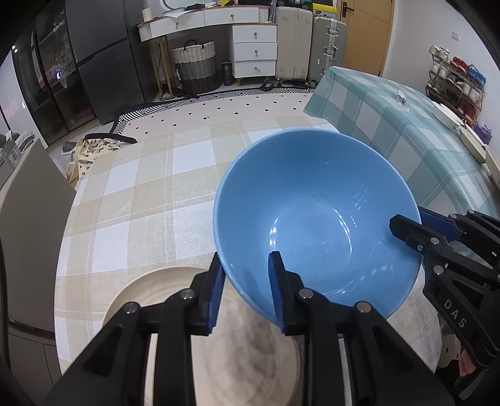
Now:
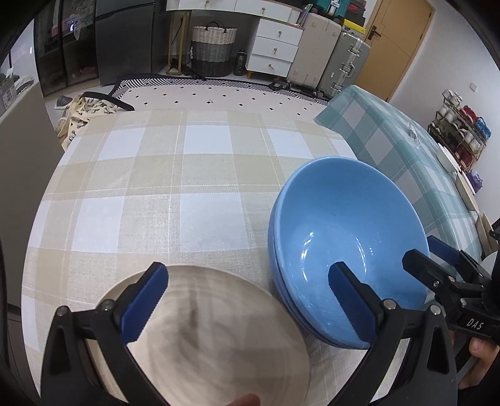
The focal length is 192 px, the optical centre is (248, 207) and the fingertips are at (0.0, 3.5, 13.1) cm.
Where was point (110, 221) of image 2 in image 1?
[119, 243]
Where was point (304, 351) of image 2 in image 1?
[290, 344]
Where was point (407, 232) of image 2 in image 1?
[393, 195]
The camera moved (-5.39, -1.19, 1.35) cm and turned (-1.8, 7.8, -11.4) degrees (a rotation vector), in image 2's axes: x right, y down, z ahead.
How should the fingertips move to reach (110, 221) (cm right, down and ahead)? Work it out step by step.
In image 1: (119, 243)
Lens distortion: too large to triangulate
Depth by eye ~ 18.4 cm
Right of the camera ~ -16.3 cm
Down from the camera ~ 1.7 cm
Offset = (right, down, depth) - fingertips = (-16.3, 1.7, 18.4) - (0.0, 3.5, 13.1) = (-16.3, -1.8, 5.3) cm
Would the fingertips close on that exact spot? no
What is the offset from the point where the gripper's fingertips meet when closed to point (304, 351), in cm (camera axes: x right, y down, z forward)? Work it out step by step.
In image 1: (290, 344)
Lens distortion: too large to triangulate
Depth by eye ~ 12.6 cm
Right of the camera ~ 4.9 cm
Down from the camera ~ 12.5 cm
Offset = (right, down, depth) - fingertips = (4.9, 12.5, 12.6) - (0.0, 3.5, 13.1) = (4.9, 9.0, -0.5) cm
Would the fingertips close on that exact spot? no
